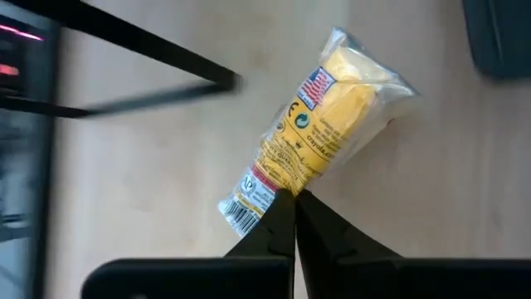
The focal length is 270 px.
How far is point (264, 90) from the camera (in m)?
0.161
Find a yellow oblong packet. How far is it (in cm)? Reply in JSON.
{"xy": [336, 113], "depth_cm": 9.2}
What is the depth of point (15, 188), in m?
0.291
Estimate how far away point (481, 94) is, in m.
0.108
